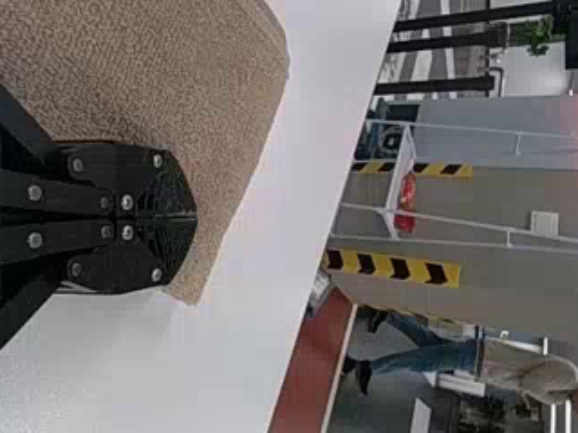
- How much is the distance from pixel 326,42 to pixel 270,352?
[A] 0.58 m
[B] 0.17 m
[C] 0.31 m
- [C] 0.31 m
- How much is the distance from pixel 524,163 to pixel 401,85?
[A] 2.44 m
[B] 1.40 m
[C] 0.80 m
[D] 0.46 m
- [C] 0.80 m
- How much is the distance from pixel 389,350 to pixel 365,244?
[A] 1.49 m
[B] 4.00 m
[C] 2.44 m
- [C] 2.44 m
